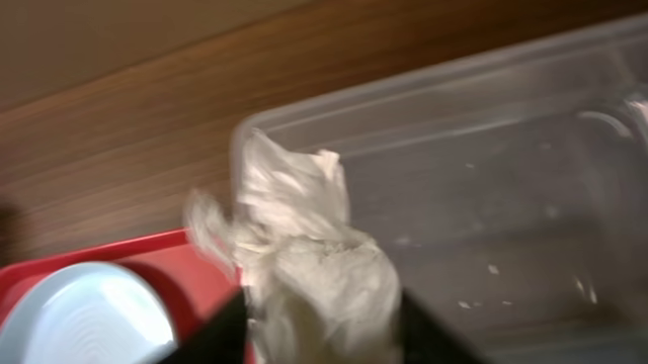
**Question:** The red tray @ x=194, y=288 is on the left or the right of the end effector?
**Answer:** I'm going with left.

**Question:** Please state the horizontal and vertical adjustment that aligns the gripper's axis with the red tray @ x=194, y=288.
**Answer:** You'd move 11.5 centimeters to the left and 14.1 centimeters down.

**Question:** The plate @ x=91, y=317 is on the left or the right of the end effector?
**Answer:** I'm going with left.

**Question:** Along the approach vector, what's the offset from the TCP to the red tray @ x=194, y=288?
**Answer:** 15.7 centimeters along the approach axis.

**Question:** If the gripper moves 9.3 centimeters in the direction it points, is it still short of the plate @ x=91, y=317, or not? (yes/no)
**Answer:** yes

